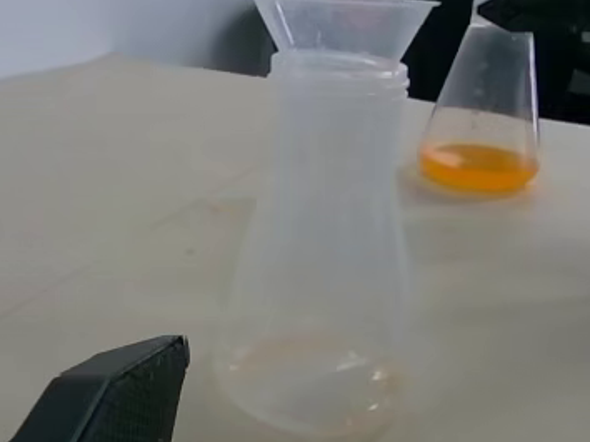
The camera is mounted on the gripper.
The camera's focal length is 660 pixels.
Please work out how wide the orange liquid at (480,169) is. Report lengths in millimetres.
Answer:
around 38 mm
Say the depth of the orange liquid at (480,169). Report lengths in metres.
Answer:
around 0.481 m
